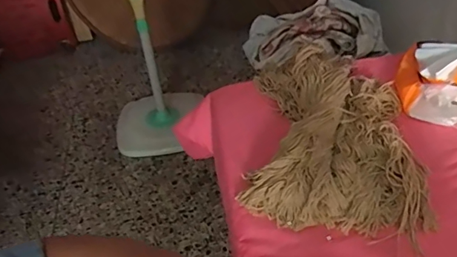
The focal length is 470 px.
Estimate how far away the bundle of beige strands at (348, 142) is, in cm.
66.6
